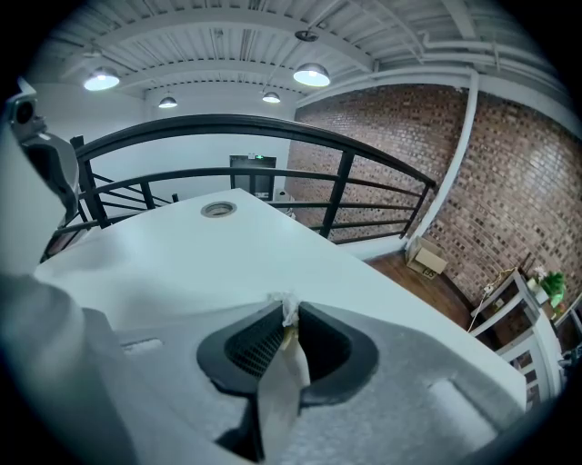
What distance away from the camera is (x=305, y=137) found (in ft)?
1.828

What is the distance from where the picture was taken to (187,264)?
0.131 m

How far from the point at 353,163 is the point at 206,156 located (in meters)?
4.940

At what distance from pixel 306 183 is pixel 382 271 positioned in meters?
3.825

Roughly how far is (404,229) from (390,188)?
976mm

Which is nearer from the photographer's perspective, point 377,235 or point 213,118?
point 213,118

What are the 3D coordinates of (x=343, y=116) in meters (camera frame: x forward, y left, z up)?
(2.427, -1.157, 2.688)

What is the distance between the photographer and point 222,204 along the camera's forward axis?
0.252m

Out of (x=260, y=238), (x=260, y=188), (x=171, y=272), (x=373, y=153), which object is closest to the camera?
(x=171, y=272)

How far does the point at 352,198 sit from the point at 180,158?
5.693m

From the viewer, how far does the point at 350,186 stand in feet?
8.817

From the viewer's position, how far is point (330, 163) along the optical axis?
10.362 feet

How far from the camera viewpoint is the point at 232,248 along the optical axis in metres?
0.163

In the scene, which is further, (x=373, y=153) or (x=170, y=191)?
(x=170, y=191)

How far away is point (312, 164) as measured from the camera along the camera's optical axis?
3910 mm

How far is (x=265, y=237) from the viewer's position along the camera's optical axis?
7.47 inches

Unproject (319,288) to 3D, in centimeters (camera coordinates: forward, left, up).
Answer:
(13.5, -2.8, -5.4)

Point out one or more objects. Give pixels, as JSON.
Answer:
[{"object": "tissue", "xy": [287, 312]}]
